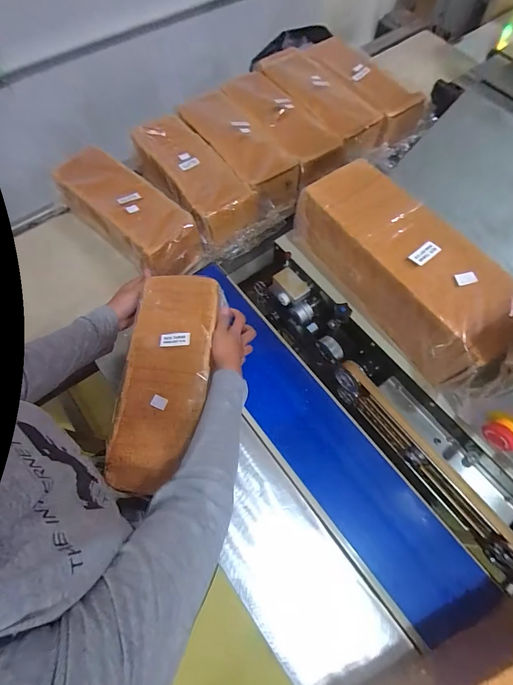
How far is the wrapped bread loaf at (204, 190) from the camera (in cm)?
82.0
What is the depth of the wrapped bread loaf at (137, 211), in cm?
78.3
